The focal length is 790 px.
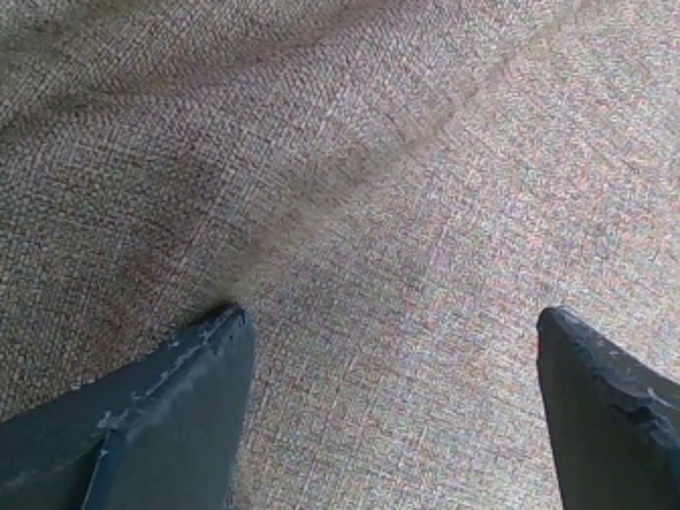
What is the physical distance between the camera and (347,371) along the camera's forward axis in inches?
6.60

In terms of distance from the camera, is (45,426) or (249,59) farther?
(249,59)

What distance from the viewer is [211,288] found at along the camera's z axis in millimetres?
151

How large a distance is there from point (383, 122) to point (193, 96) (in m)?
0.04

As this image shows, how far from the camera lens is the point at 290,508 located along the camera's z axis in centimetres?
16.3

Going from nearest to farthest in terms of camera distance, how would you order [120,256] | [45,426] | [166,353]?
[45,426], [166,353], [120,256]

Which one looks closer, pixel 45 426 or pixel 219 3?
pixel 45 426

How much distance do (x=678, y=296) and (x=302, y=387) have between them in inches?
4.78

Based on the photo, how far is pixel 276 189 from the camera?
0.16m

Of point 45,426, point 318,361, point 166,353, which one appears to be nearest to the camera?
point 45,426

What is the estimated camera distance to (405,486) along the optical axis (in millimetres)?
178

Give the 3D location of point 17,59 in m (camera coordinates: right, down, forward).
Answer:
(-0.053, -0.032, 0.133)

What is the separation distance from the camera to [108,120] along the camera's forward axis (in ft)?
0.46

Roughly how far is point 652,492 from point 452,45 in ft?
0.38

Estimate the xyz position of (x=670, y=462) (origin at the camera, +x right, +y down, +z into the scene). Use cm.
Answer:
(3.5, 2.2, 8.2)

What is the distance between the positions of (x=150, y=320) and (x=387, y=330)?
52 mm

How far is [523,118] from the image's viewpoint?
0.614ft

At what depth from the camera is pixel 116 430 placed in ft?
0.29

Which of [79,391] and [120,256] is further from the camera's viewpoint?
[120,256]

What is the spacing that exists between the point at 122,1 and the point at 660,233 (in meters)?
0.15

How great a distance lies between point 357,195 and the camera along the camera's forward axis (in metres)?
0.17

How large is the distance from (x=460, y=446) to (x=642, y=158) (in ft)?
0.30

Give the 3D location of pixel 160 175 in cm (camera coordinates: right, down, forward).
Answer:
(-3.2, -1.5, 14.6)
